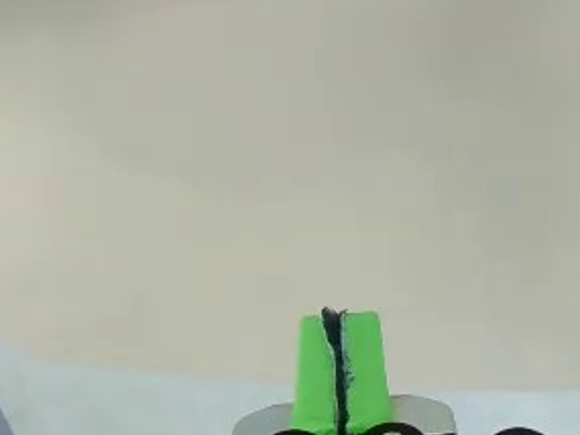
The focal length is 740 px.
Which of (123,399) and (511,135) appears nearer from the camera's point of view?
(511,135)

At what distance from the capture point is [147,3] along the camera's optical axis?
0.382m

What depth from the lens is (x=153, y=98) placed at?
412 millimetres

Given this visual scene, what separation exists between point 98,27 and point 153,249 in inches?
5.83

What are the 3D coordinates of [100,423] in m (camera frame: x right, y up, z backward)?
(-0.533, -0.593, -1.997)

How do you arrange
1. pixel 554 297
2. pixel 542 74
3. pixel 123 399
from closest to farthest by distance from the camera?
pixel 542 74 → pixel 554 297 → pixel 123 399

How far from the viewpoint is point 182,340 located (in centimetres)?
50.7

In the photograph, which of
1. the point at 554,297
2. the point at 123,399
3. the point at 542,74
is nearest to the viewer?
the point at 542,74

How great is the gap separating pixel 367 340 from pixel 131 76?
307 millimetres

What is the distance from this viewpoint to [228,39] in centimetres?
38.2

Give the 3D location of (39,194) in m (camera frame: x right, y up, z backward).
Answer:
(-0.166, 0.014, -0.471)

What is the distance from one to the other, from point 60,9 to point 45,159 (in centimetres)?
10.4

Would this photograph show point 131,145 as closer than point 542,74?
No

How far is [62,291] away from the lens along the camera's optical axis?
1.686 ft

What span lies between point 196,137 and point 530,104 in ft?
0.612

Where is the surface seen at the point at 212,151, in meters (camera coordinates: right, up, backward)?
(-0.044, 0.038, -0.420)

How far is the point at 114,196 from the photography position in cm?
45.6

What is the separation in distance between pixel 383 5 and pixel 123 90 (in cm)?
15.9

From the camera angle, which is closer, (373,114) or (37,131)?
(373,114)

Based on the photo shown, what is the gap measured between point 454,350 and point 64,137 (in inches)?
10.93

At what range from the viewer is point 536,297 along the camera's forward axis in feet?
1.365

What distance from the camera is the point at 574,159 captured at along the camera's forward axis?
0.367 meters

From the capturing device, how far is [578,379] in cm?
43.9
